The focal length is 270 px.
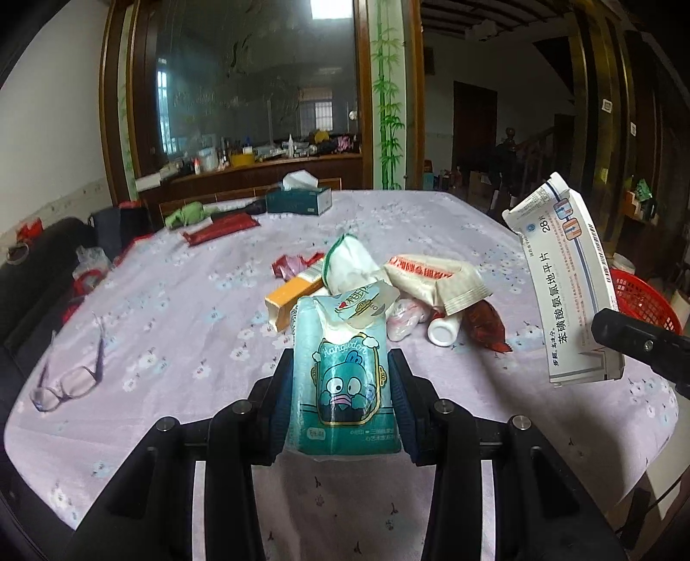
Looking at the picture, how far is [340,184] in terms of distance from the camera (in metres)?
1.154

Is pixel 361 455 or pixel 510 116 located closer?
pixel 361 455

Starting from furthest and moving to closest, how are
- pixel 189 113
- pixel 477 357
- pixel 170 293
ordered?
pixel 189 113 > pixel 170 293 > pixel 477 357

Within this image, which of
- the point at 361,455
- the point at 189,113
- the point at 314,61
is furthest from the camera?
the point at 189,113

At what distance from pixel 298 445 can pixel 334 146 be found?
4.036 feet

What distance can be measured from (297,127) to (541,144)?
3.004m

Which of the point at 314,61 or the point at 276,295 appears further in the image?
the point at 314,61

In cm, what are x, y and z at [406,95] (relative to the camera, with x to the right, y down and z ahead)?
(31.3, -94.8, 103.3)

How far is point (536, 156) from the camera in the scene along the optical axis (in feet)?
7.579

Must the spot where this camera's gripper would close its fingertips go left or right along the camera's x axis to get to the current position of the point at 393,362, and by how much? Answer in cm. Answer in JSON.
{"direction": "right", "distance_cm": 2.1}

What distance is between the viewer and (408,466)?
0.476 feet

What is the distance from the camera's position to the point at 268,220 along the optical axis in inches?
22.95

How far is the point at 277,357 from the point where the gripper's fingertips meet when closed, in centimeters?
13.0

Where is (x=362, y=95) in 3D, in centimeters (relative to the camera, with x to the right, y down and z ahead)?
(8.2, -84.9, 94.9)

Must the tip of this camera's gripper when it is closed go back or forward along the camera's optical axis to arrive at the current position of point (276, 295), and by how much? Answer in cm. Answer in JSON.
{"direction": "forward", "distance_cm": 12.3}

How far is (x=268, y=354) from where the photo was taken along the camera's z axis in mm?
244

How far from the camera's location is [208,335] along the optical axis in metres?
0.266

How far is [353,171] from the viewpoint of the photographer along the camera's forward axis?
1.133m

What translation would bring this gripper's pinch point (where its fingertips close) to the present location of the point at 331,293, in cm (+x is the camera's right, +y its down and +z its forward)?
(-1.1, -2.9, 13.7)

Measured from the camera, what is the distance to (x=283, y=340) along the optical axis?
26.0cm

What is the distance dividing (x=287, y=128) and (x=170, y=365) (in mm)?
1230

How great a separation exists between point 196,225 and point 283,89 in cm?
89.6

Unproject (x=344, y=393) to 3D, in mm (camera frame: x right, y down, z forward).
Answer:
(0, 41, 99)

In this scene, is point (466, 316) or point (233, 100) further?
point (233, 100)

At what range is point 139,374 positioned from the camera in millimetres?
209

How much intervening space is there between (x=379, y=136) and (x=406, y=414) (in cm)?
136.3
